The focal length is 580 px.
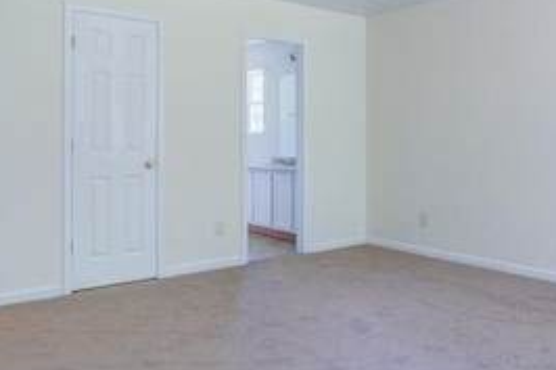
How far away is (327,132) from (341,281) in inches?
70.9

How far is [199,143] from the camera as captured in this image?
511 centimetres

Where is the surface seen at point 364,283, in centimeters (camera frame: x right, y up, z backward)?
(71, -76, -455)

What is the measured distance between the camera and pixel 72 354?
3.32 metres

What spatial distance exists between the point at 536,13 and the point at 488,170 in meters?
1.40

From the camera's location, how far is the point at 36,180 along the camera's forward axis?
175 inches

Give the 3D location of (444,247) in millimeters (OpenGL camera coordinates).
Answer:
(1592, -585, -5317)

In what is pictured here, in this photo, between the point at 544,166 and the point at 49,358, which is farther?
the point at 544,166

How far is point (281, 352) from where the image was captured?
10.4ft

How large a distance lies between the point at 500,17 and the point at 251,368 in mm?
3487

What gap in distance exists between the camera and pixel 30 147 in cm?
441

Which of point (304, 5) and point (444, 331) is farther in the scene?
point (304, 5)

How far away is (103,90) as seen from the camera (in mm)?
4668

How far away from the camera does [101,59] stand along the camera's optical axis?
4632 mm

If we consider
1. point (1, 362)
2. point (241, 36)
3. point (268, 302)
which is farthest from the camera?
point (241, 36)

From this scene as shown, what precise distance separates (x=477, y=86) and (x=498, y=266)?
159 cm

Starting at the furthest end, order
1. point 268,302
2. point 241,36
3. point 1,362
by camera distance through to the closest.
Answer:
point 241,36, point 268,302, point 1,362

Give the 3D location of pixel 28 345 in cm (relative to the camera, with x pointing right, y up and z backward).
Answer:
(-129, -84, -349)

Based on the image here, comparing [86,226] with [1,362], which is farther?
[86,226]

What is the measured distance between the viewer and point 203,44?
5.05 meters

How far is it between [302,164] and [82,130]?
6.71ft

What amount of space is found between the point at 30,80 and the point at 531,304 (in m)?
3.81

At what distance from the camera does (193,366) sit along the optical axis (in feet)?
9.96
